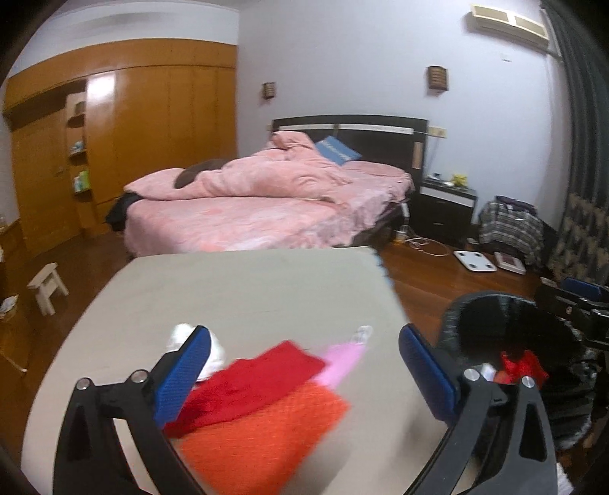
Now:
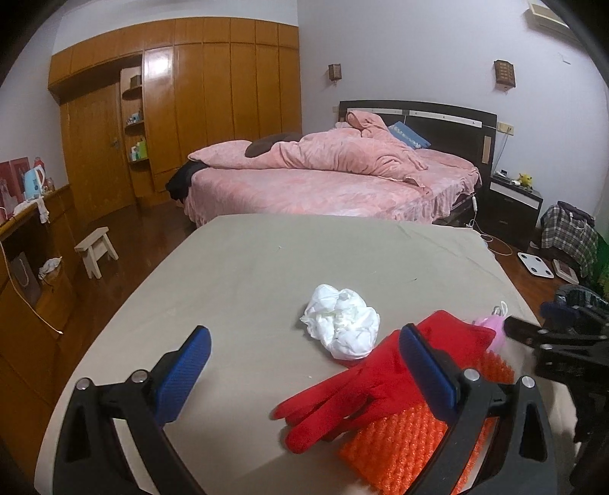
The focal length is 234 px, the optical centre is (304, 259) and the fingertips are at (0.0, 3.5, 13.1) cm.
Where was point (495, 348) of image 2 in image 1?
[333, 374]
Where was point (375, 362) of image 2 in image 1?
[208, 386]
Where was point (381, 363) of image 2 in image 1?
[213, 386]
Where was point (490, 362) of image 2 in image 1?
[312, 391]
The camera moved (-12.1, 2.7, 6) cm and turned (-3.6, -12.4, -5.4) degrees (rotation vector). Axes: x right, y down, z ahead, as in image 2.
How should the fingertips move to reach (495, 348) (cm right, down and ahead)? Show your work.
Same point in image 1: (333, 374)
Lens distortion: too large to triangulate
Depth ≈ 16.4 cm
Right of the camera ≈ 19.3 cm
Down from the camera ≈ 9.0 cm
Offset = (right, down, depth) − fingertips = (19.3, 9.0, 16.4) − (0.0, 3.5, 13.1) = (19.3, 5.5, 3.3) cm
Would closing now pinch that exact spot? no
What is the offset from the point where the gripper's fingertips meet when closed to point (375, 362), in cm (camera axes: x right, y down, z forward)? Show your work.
Same point in image 1: (208, 386)
Lens distortion: too large to triangulate
Depth ≈ 16.9 cm
Right of the camera ≈ 5.7 cm
Down from the camera ≈ 8.3 cm
Offset = (right, down, depth) − fingertips = (5.7, 8.3, 16.9) − (0.0, 3.5, 13.1) = (5.7, 4.8, 3.8) cm
Would closing now pinch that exact spot? no
